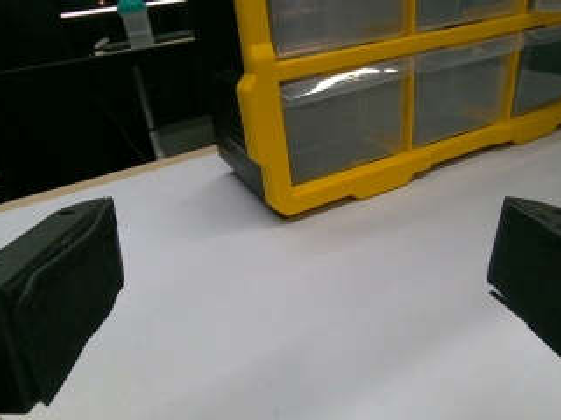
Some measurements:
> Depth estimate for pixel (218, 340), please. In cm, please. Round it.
In camera coordinates, pixel (218, 340) has a depth of 21 cm.
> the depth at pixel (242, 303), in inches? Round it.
Pixel (242, 303) lies at roughly 9 in from the camera.
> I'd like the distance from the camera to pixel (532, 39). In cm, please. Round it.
In camera coordinates, pixel (532, 39) has a depth of 34 cm.
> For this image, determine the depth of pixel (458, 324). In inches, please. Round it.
In camera coordinates, pixel (458, 324) has a depth of 8 in.
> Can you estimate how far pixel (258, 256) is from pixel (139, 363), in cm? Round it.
Going straight from pixel (139, 363) to pixel (258, 256) covers 11 cm.
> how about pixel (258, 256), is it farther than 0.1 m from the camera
Yes.
